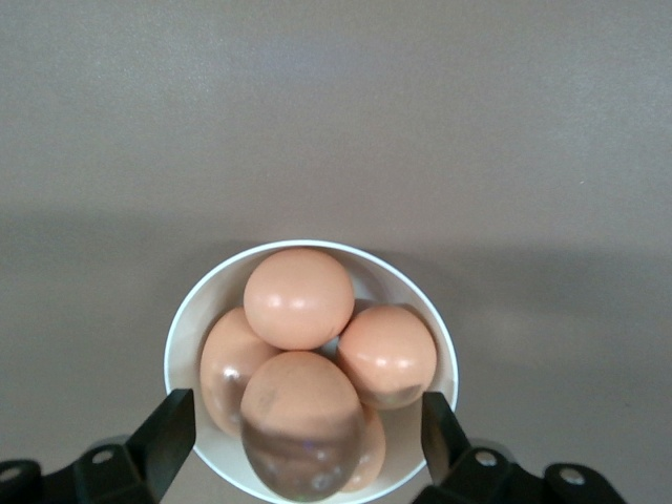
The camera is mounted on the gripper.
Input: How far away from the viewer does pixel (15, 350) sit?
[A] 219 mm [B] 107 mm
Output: A
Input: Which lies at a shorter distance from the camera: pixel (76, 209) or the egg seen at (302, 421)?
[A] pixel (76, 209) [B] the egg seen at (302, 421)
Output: B
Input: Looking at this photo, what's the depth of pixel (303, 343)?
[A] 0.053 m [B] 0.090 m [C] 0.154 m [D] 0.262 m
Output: C
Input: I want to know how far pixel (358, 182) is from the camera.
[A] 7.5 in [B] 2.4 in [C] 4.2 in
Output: A
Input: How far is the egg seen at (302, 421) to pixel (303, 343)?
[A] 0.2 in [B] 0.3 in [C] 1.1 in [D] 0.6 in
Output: C
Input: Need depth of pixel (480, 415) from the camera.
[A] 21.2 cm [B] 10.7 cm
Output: A
